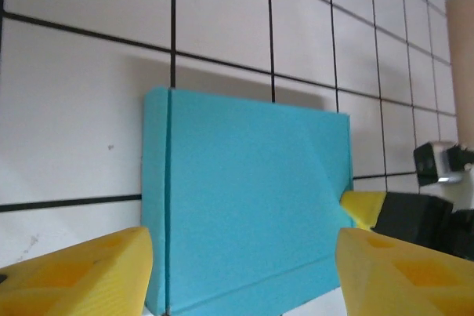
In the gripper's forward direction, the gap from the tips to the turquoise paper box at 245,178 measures 0.110m.
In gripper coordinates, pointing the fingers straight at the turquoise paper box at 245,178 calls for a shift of 0.003m right and 0.055m down.
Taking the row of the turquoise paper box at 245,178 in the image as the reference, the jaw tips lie below it.
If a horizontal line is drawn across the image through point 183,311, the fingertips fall above it.
